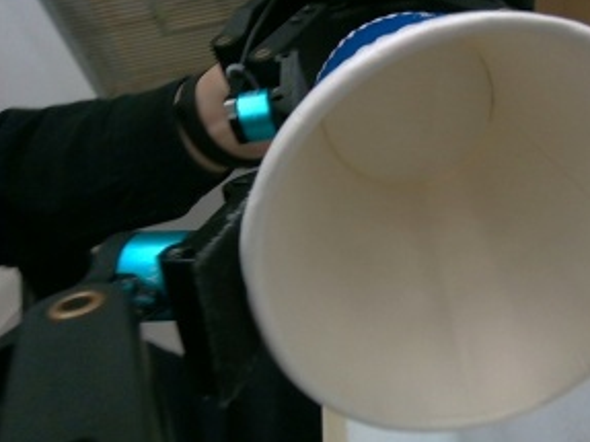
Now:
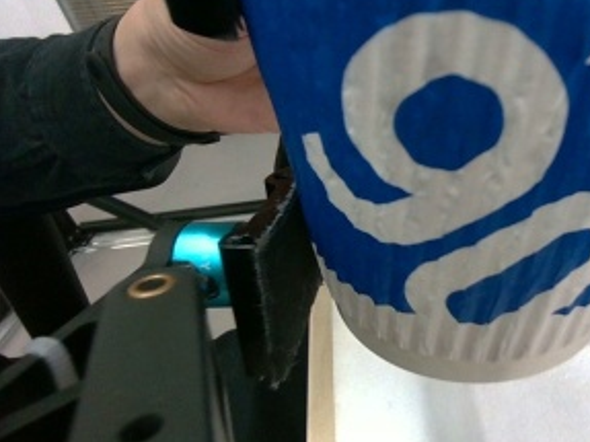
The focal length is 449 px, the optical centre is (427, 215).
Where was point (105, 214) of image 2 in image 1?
hidden
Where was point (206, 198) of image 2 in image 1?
hidden
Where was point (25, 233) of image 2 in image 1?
[70, 266]
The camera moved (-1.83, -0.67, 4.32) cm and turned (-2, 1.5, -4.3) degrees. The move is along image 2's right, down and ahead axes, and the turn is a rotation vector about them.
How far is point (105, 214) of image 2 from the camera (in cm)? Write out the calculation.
In image 1: hidden, so can't triangulate
Depth ≈ 140.1 cm
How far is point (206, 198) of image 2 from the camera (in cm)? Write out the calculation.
In image 1: hidden, so can't triangulate
Depth ≈ 158.4 cm
